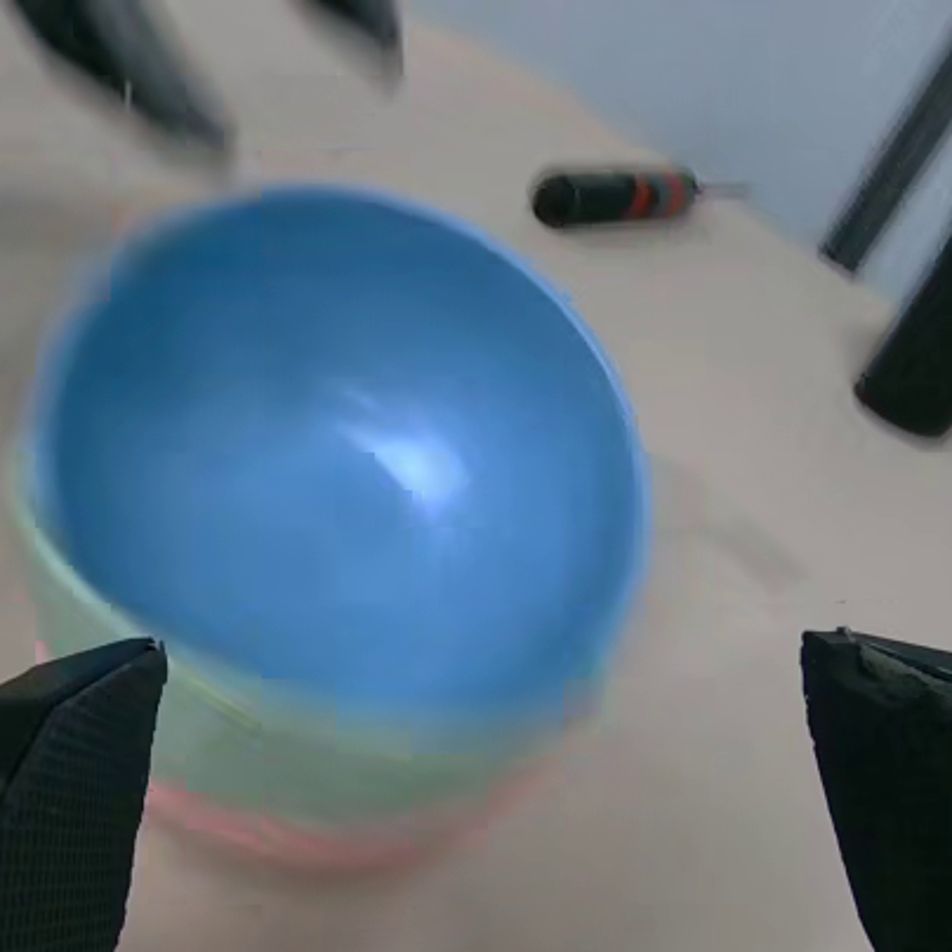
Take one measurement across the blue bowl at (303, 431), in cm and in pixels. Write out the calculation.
Actual span ~ 13.8 cm
Opposite edges: (60, 339), (642, 560)
Apparent span = sqrt((642 - 60)**2 + (560 - 339)**2) = 623 px
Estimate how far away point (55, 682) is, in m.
0.083
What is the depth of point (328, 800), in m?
0.178
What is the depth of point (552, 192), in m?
0.542
